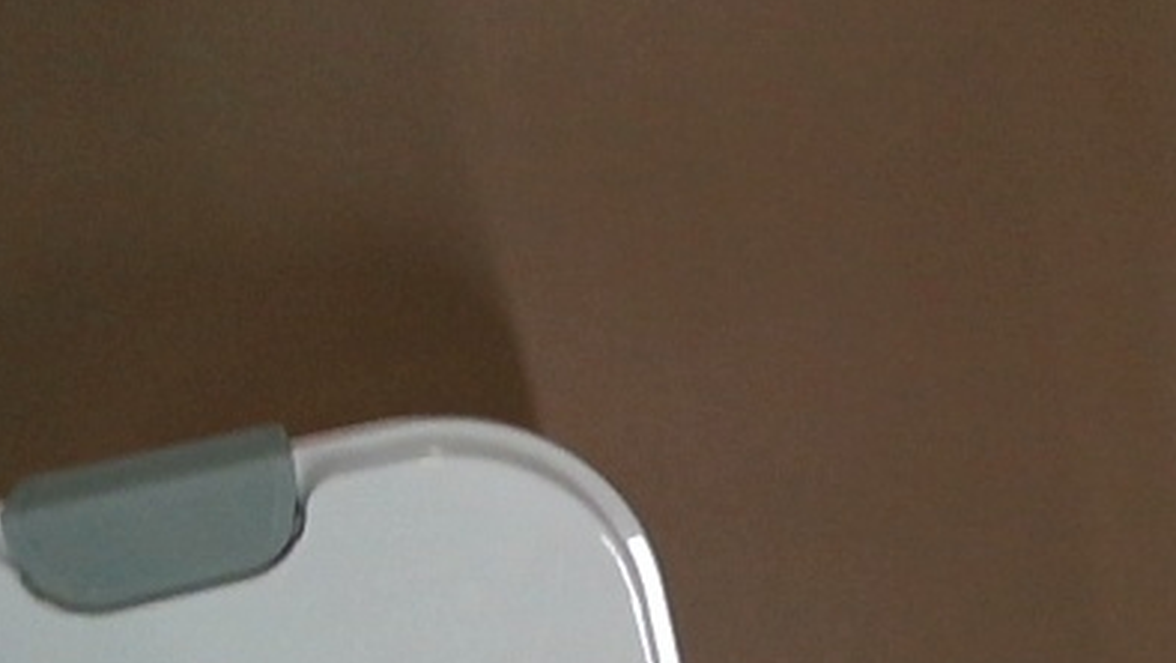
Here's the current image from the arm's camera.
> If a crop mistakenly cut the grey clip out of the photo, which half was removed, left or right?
left
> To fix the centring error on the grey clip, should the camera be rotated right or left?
left
